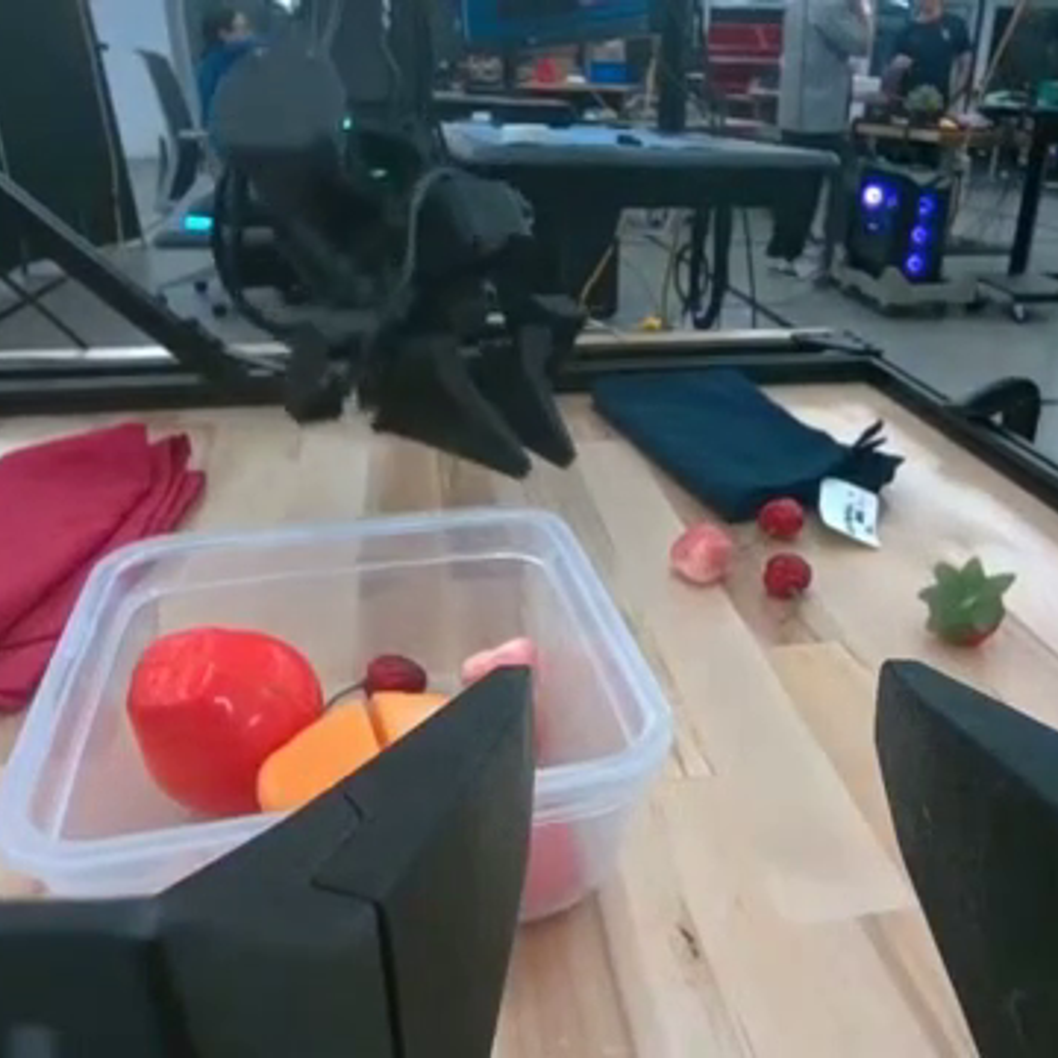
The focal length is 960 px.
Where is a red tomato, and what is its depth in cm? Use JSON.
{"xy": [224, 686], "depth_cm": 29.7}
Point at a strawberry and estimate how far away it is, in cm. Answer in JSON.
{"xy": [786, 571], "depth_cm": 46.1}
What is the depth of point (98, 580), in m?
0.319
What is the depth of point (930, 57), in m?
3.722
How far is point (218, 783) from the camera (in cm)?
29.8
